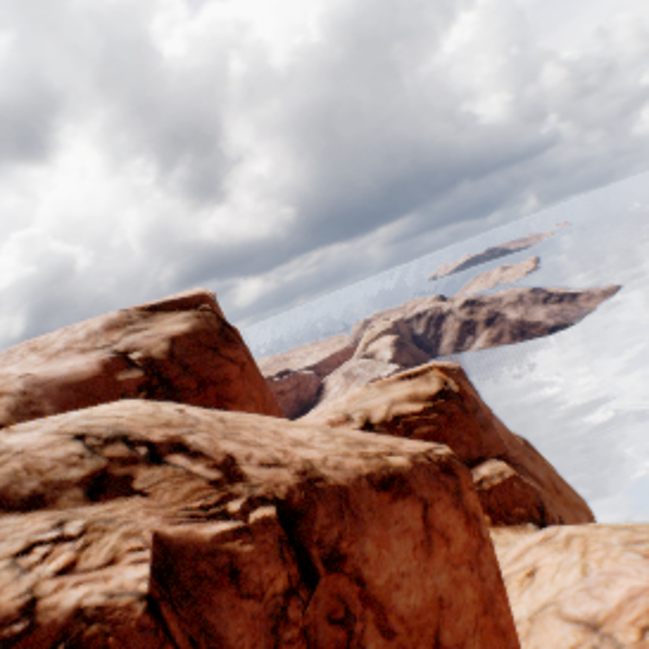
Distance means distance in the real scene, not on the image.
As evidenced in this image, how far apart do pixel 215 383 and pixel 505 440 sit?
25190 millimetres

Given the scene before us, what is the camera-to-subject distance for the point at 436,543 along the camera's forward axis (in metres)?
18.4

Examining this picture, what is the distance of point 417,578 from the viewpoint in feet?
56.9

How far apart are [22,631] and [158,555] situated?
257 cm

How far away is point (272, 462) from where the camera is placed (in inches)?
660

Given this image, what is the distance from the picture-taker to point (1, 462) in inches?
561

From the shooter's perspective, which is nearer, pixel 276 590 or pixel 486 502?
pixel 276 590

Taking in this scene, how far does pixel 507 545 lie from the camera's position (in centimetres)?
3078

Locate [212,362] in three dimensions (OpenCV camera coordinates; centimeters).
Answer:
(-372, 133, 2455)

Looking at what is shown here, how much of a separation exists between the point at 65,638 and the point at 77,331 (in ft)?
51.0

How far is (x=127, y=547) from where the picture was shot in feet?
40.4

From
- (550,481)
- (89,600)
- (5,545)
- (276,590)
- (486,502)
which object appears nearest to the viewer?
(89,600)

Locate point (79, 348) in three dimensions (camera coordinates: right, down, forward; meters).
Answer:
(-7.79, 0.83, 23.54)

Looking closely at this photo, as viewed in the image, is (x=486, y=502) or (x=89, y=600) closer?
(x=89, y=600)

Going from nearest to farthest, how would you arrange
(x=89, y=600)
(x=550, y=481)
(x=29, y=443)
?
(x=89, y=600) < (x=29, y=443) < (x=550, y=481)

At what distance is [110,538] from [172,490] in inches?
89.4

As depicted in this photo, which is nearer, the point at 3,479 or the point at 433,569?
the point at 3,479

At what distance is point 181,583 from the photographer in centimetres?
1246

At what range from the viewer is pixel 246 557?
13269 mm

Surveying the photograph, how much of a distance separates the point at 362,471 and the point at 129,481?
577 centimetres

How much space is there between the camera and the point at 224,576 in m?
12.9

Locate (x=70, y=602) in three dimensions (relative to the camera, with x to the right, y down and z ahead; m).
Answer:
(-3.78, 4.13, 10.91)

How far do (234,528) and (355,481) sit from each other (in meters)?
4.25
